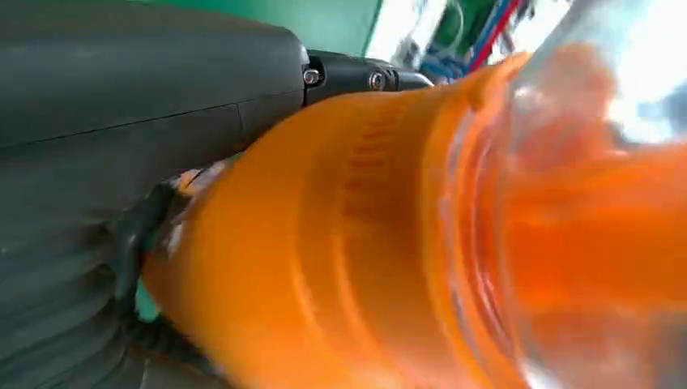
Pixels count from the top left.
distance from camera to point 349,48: 783 mm
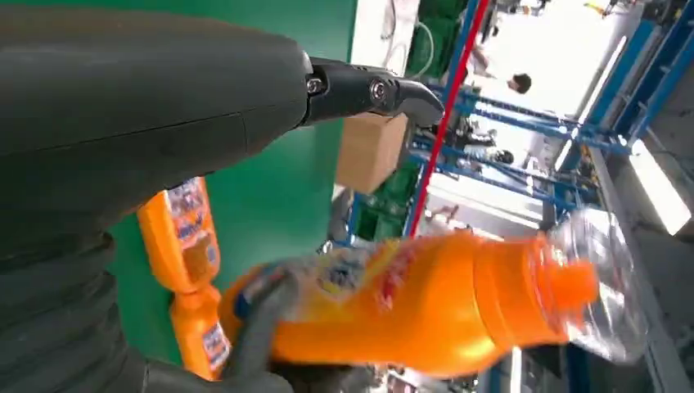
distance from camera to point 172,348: 535 mm
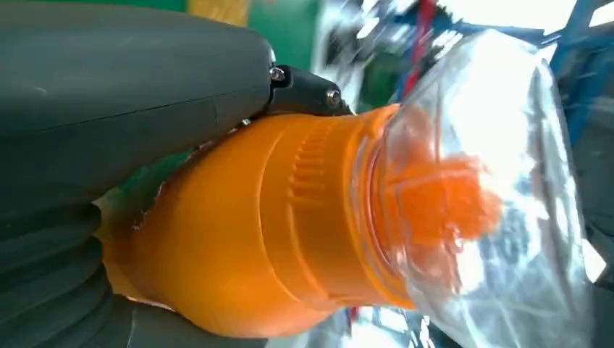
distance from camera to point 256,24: 581 mm
